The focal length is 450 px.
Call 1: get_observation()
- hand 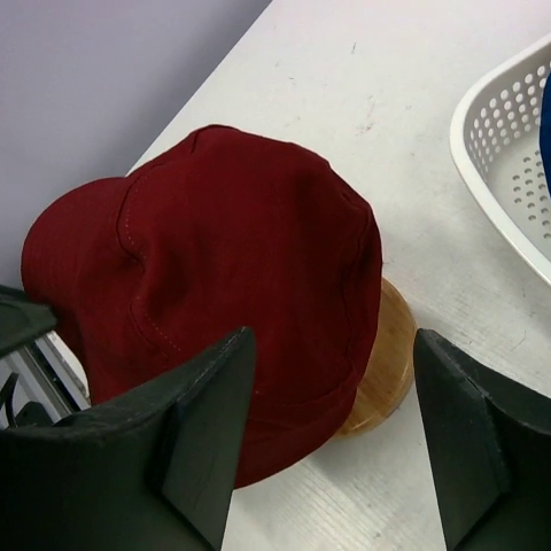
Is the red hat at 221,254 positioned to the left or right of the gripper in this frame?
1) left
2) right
1) left

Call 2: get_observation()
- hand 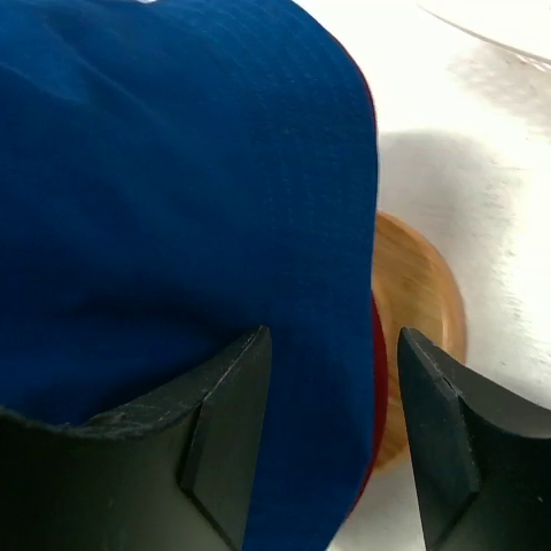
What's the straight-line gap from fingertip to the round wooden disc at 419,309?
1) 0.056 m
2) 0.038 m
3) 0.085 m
3) 0.085 m

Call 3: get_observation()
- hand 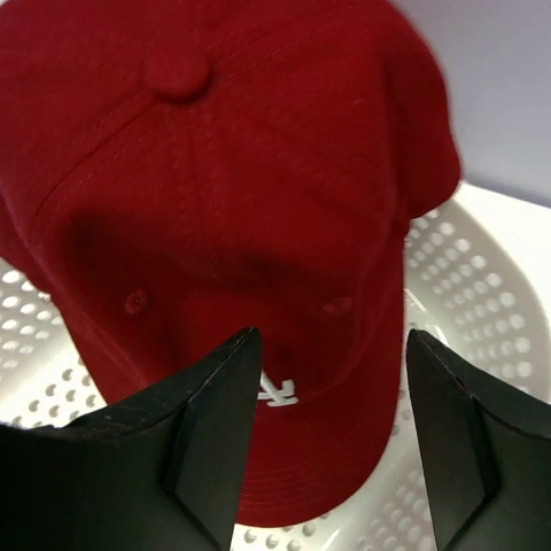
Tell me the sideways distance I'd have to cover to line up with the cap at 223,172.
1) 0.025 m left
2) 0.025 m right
1) 0.025 m left

